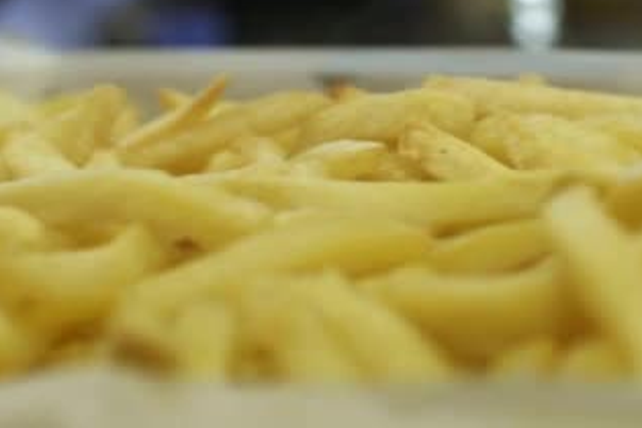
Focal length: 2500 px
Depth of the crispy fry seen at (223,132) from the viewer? 626 millimeters
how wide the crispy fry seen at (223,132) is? 8 millimeters
